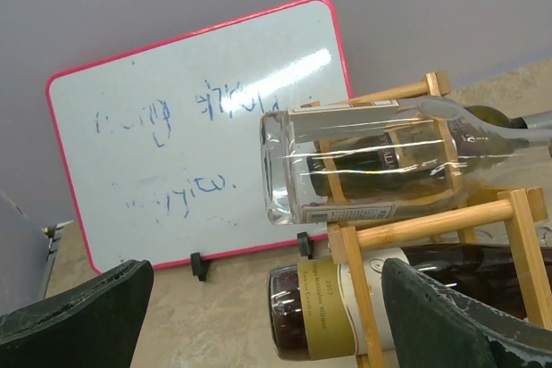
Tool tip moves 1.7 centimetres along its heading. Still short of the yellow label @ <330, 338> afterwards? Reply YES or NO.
YES
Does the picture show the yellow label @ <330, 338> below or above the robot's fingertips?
Below
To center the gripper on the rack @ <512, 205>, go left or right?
Right
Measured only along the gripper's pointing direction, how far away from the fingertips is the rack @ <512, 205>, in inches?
2.7 inches
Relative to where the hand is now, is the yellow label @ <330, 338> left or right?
Right
